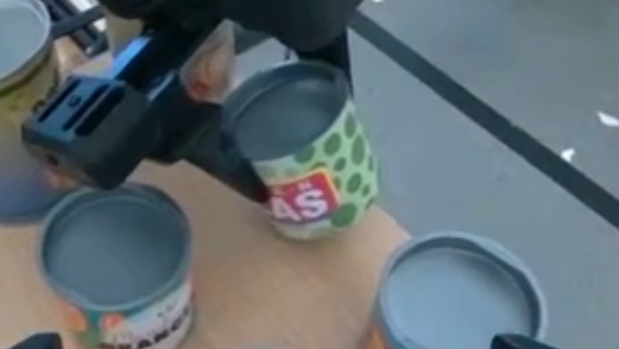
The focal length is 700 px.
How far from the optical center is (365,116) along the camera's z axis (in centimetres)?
180.8

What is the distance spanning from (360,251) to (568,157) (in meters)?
1.54

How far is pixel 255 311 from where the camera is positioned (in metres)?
0.33

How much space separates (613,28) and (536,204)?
2.360 ft

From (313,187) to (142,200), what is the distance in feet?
0.25

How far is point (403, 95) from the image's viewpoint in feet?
6.14

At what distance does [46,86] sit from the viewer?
300 mm

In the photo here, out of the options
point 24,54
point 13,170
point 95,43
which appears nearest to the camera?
point 24,54

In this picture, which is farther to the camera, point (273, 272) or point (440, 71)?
point (440, 71)

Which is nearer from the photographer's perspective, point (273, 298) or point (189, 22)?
point (189, 22)

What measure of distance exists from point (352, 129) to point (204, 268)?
9.9 centimetres

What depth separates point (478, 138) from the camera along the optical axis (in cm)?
178.9

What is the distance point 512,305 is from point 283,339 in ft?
0.33

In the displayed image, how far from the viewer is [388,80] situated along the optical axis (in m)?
1.91

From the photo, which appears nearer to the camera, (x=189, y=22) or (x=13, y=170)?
(x=189, y=22)

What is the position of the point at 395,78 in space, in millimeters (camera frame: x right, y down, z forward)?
(219, -251, 1914)

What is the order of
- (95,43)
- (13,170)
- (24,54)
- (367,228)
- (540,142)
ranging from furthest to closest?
1. (540,142)
2. (95,43)
3. (367,228)
4. (13,170)
5. (24,54)

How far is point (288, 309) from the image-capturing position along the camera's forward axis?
32.8 cm

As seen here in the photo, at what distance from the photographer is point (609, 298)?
152.0cm

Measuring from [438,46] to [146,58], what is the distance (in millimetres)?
1824

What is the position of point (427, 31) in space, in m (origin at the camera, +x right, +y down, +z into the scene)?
(0.321, -0.397, 2.048)

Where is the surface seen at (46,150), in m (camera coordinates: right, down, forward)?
(-0.094, -0.009, 0.240)

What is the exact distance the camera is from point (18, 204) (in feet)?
1.09
